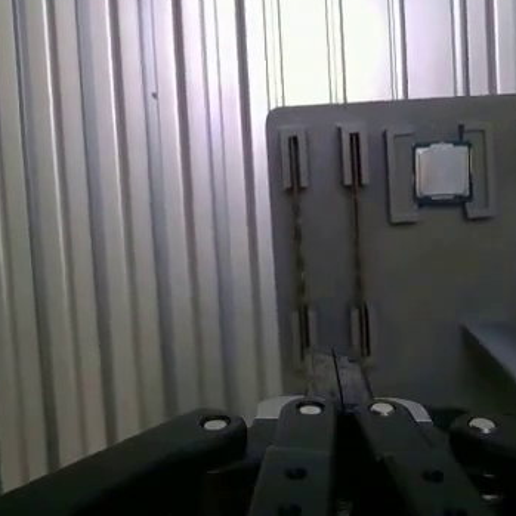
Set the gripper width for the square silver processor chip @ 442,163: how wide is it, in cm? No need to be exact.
3 centimeters
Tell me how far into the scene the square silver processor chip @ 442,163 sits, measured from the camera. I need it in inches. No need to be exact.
14 inches
